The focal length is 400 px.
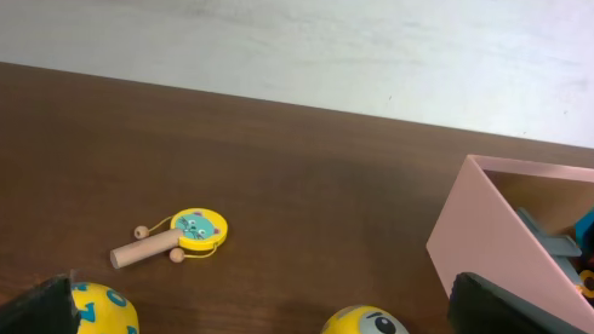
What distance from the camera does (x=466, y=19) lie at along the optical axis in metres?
0.554

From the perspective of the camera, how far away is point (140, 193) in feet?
1.247

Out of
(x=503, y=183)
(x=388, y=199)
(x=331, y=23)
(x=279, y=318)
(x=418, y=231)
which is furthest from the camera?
(x=331, y=23)

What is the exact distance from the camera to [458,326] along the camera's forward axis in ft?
0.315

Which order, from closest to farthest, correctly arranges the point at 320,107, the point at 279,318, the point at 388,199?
the point at 279,318 < the point at 388,199 < the point at 320,107

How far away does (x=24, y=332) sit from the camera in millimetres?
72

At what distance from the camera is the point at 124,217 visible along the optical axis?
0.348m

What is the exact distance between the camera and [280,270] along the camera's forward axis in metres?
0.329

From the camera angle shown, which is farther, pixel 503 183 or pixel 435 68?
pixel 435 68

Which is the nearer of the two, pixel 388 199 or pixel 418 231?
pixel 418 231

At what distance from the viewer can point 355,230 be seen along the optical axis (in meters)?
0.388

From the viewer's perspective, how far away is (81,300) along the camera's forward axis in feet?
0.687

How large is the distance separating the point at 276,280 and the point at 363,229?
0.370ft

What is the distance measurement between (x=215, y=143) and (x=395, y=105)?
0.298 meters

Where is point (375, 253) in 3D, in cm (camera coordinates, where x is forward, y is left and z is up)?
(36.6, -7.0, -7.9)

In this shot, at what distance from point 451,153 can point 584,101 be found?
0.233 metres

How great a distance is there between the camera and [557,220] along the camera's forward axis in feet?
1.207

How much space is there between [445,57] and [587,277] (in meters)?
0.351

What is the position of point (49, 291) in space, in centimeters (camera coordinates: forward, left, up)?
(8.1, 5.4, -2.7)

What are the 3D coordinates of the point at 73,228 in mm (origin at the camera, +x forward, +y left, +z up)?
(326, 193, -53)

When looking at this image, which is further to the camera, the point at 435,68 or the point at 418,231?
the point at 435,68

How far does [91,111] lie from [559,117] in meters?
0.687

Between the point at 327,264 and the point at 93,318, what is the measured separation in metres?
0.194
